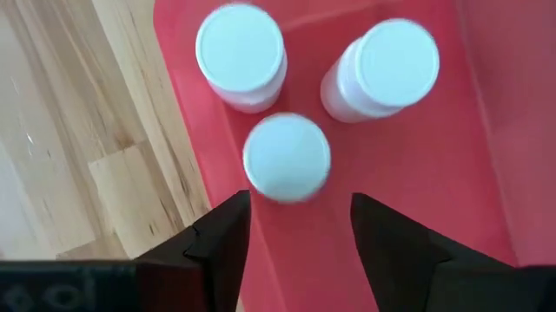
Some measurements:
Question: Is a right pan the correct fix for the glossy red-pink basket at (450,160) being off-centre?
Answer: yes

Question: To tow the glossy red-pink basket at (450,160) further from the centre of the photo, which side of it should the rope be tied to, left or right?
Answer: right

